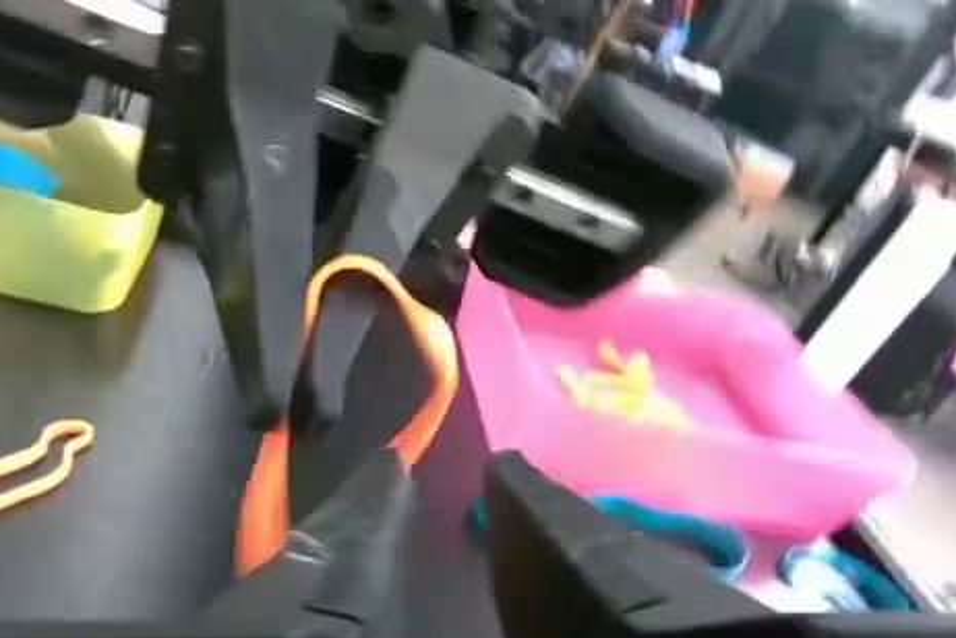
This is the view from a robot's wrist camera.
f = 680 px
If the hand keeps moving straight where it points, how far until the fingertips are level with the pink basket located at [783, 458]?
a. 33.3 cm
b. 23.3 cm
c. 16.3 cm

b

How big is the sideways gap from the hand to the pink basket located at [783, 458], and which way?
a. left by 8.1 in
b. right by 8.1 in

b

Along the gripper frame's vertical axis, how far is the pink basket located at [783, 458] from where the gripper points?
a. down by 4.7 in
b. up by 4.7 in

a

